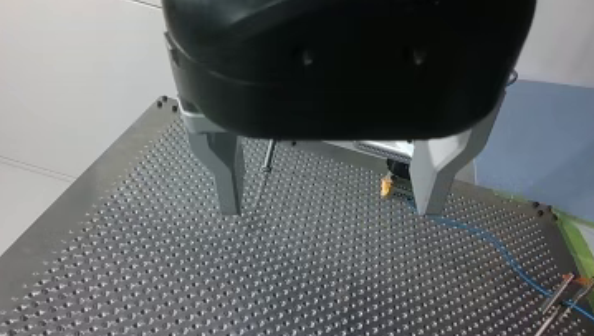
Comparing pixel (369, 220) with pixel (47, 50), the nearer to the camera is pixel (369, 220).
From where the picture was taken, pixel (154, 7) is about fifty-five inches away.
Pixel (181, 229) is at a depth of twenty-seven inches.
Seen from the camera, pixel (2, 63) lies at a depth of sixty-one inches.
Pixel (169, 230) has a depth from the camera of twenty-seven inches.
